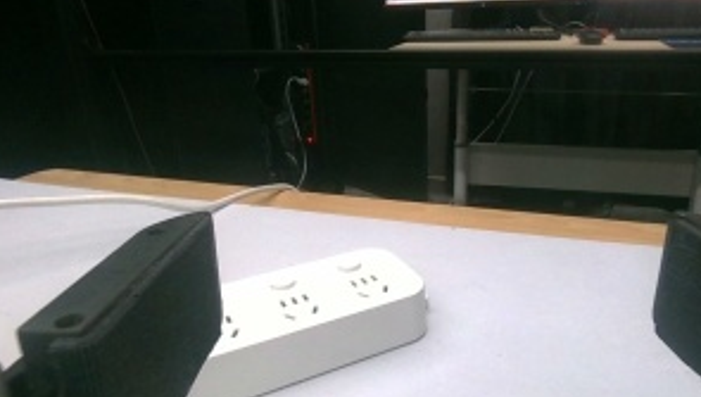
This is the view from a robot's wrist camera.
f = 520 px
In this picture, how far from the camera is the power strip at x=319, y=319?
I'd estimate 0.27 m.
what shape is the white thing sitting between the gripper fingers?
long rounded rectangular block
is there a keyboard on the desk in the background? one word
yes
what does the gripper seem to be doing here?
reaching for a power strip
